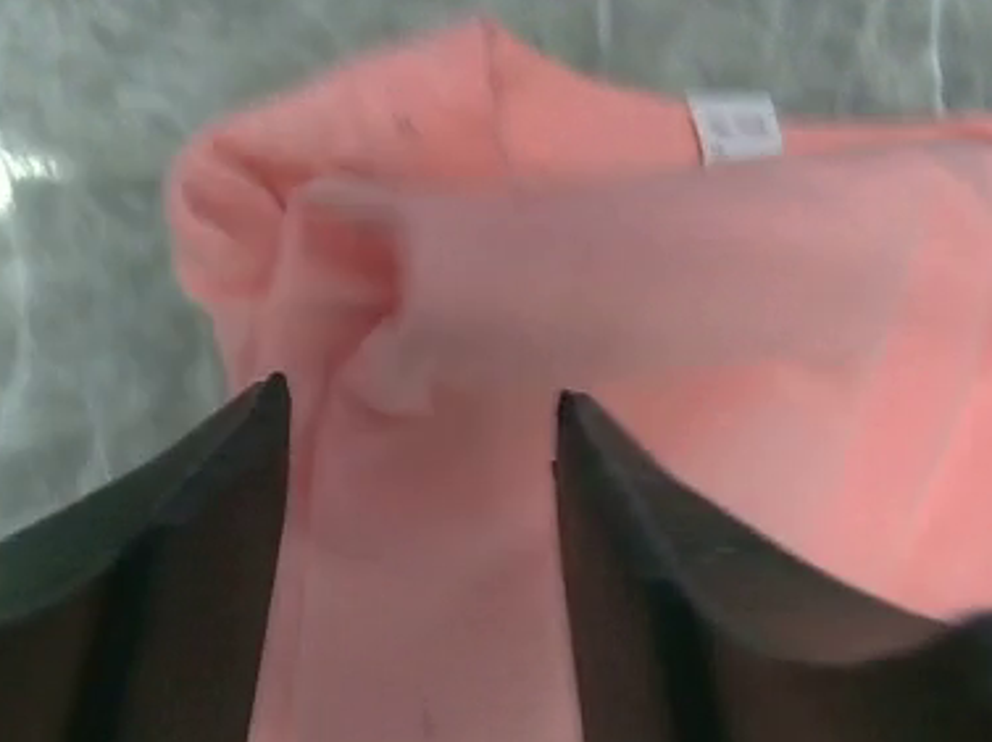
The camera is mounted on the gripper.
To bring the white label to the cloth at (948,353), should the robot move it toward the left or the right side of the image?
Right.
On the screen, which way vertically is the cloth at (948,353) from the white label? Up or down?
Down.
